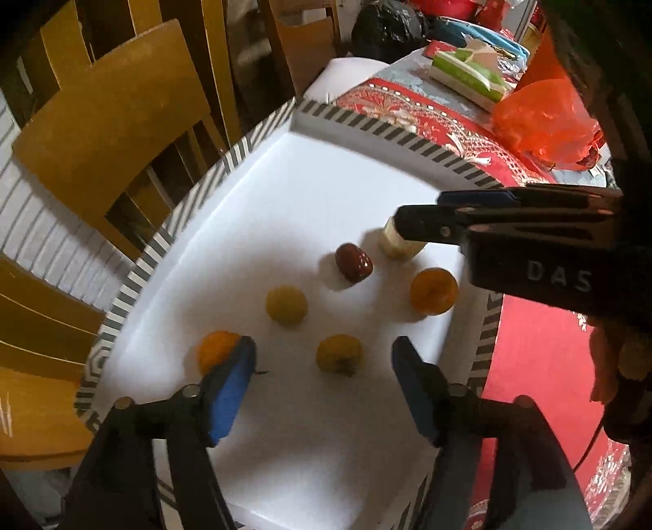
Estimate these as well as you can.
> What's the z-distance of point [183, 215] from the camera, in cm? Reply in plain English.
The camera sees point [183, 215] at a depth of 15.1 cm.
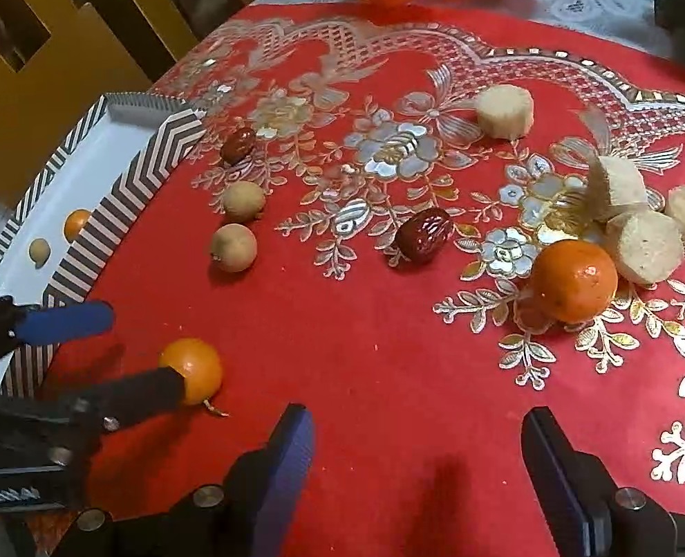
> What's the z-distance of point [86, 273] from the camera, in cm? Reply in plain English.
The camera sees point [86, 273] at a depth of 28.8 cm.
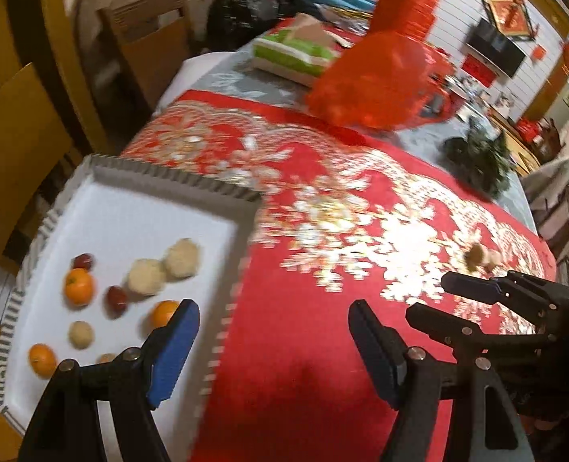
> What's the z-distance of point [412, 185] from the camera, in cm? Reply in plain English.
The camera sees point [412, 185] at a depth of 32.0 cm.
